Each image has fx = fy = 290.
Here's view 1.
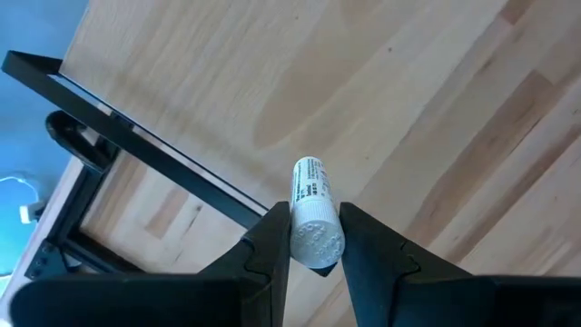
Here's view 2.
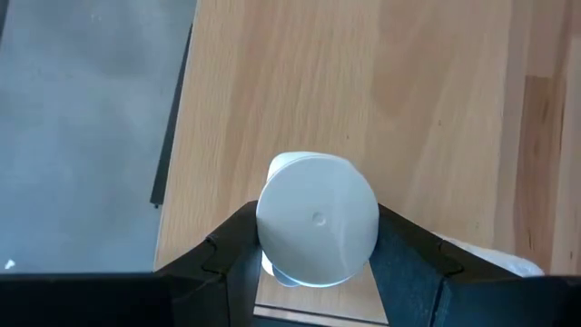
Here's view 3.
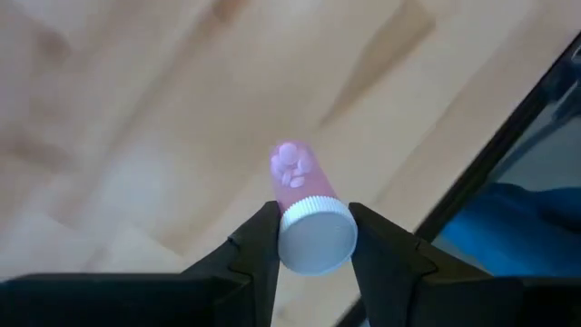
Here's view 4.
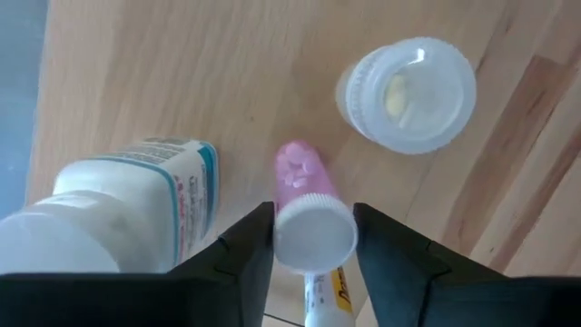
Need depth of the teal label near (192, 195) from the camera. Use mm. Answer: 110 millimeters
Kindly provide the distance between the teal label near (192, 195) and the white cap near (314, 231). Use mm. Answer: 49 millimeters
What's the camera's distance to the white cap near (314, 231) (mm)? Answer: 91 millimeters
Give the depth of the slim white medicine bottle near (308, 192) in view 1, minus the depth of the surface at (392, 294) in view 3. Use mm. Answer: 38 millimeters
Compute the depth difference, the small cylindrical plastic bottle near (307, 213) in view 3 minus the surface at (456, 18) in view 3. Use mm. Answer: -130 millimeters
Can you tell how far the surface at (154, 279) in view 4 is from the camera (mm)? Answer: 35 millimeters
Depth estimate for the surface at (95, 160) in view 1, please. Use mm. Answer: 311 millimeters
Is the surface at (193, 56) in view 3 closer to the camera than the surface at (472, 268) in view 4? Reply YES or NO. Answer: NO
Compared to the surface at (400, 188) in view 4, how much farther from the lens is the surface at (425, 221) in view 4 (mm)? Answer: 165 millimeters
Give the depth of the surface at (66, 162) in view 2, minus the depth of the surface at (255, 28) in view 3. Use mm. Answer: 966 millimeters
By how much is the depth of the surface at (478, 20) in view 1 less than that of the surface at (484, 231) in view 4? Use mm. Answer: 154 millimeters
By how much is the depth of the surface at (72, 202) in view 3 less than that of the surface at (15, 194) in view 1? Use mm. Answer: 1071 millimeters
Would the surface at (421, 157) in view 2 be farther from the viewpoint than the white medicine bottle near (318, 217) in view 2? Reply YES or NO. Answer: YES
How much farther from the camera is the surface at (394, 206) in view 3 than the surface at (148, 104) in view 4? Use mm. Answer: 103 millimeters
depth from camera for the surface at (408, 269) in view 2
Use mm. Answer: 74 millimeters
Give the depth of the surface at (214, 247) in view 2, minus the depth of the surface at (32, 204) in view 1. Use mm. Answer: -1198 millimeters
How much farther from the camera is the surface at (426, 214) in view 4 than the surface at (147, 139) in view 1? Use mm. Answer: 127 millimeters
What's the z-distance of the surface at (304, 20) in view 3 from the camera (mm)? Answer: 194 millimeters
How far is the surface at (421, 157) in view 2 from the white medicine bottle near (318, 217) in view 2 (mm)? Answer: 109 millimeters
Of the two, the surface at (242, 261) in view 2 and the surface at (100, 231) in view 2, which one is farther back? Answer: the surface at (100, 231) in view 2
